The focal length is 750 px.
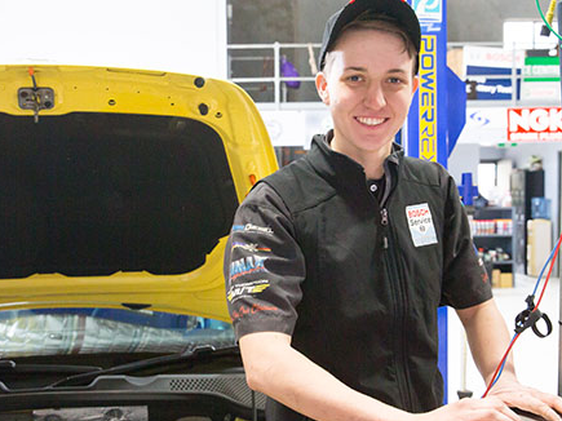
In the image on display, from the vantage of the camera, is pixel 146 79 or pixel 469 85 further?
pixel 469 85

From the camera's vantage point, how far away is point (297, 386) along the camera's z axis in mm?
1169

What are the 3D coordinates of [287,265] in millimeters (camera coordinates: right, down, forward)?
(11, 95, 1295)

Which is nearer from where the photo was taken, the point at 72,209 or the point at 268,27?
the point at 72,209

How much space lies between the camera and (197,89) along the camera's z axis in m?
1.89

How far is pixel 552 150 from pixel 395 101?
14.6 meters

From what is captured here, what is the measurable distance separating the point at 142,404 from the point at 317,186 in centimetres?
94

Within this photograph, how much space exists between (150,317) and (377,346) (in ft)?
4.11

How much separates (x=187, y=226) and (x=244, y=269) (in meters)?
1.04

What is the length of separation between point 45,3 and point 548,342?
5.78 m

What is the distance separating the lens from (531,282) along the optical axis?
13.7 metres

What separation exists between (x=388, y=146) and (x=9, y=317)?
4.74 ft

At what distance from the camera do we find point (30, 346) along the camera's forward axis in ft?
7.37

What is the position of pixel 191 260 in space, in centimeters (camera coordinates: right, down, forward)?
(-28, 16, 234)

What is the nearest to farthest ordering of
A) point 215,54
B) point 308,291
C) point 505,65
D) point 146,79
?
point 308,291 → point 146,79 → point 215,54 → point 505,65

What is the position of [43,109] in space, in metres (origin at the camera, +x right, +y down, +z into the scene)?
(-0.58, -0.25, 1.83)

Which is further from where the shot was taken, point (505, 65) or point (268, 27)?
point (268, 27)

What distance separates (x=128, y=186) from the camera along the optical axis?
2.24m

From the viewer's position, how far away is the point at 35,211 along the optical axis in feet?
7.33

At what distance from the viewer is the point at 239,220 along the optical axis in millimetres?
1357

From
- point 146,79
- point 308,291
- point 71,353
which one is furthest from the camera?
point 71,353

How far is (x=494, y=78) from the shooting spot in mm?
11842

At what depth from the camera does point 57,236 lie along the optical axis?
7.48 ft
